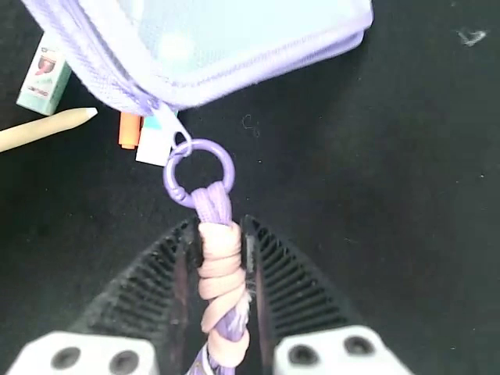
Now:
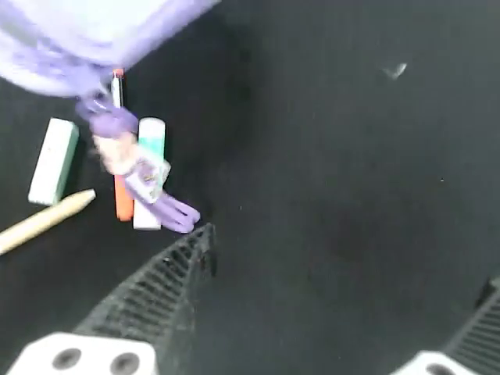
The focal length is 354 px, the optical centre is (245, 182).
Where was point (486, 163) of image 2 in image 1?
out of view
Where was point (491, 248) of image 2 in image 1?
out of view
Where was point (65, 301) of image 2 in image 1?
[47, 226]
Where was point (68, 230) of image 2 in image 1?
[60, 147]
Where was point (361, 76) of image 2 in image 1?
[432, 35]
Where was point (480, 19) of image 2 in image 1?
out of view
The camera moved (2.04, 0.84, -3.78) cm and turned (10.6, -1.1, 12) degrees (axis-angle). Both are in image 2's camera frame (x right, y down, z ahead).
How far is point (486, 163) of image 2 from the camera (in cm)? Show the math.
Match in image 1: out of view, so can't triangulate
Depth by eye ≈ 31.9 cm
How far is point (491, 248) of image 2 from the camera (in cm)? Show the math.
Match in image 1: out of view, so can't triangulate
Depth by eye ≈ 30.5 cm
